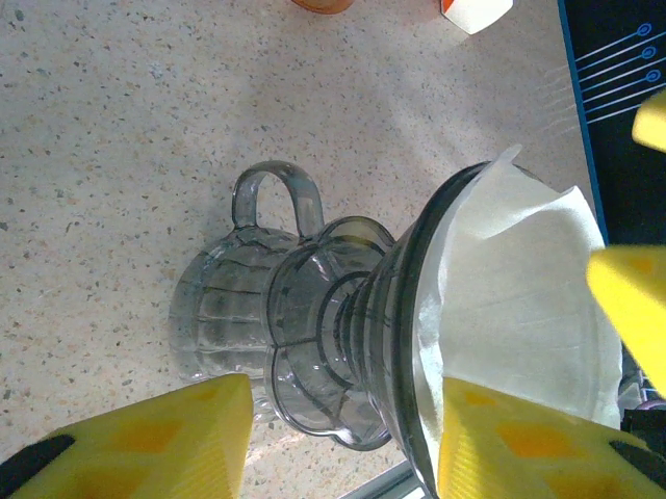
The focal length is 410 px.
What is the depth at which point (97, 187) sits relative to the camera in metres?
0.21

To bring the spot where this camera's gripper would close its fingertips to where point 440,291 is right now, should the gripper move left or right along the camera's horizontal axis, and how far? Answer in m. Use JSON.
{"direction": "right", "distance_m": 0.021}

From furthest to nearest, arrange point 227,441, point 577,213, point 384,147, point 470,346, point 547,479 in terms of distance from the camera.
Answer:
point 384,147 → point 470,346 → point 577,213 → point 227,441 → point 547,479

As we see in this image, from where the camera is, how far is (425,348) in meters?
0.08

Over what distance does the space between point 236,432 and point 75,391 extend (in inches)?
5.99

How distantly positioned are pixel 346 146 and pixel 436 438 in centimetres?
26.4

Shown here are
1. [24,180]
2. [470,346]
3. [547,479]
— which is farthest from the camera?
[24,180]

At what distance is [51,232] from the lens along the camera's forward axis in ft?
0.63

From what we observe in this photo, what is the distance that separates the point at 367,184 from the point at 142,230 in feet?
0.58

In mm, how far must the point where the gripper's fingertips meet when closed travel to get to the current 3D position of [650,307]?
78

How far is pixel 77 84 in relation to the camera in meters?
0.21

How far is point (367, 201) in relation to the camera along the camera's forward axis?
0.33 meters

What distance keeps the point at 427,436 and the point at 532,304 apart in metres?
0.09

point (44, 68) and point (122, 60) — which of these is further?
point (122, 60)

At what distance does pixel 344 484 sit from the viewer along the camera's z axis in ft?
0.90

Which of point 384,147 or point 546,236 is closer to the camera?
point 546,236

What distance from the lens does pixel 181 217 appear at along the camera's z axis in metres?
0.23

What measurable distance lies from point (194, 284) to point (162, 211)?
4.9cm

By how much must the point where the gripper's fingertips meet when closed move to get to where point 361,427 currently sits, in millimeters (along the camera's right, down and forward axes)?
(10, 34, 61)

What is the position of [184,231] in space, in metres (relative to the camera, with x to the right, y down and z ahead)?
(-0.085, -0.010, 0.232)

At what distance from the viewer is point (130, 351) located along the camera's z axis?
0.678ft

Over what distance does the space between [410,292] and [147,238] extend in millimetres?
179

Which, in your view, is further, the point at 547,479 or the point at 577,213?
the point at 577,213

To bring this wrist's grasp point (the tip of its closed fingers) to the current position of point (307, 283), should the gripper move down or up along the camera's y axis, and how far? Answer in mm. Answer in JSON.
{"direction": "up", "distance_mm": 21}

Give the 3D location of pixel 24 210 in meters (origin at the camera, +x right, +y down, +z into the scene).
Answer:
(-0.144, -0.018, 0.188)

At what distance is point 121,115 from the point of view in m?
0.22

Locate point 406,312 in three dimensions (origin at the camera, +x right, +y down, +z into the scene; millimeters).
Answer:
(15, 13, 85)
